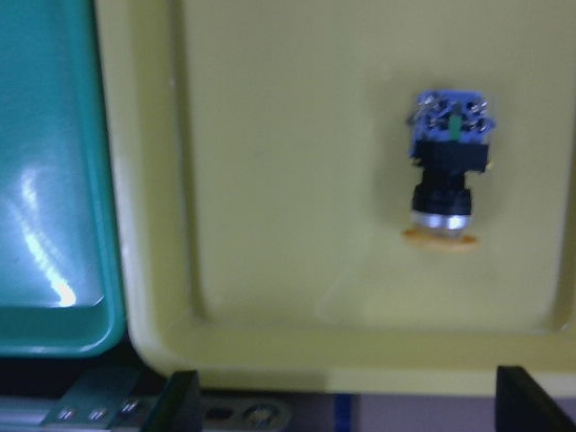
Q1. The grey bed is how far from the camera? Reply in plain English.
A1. I can't answer that: there isn't a grey bed in the photo.

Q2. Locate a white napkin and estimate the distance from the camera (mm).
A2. I can't tell, because I don't see any white napkin.

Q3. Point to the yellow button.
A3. 449,167

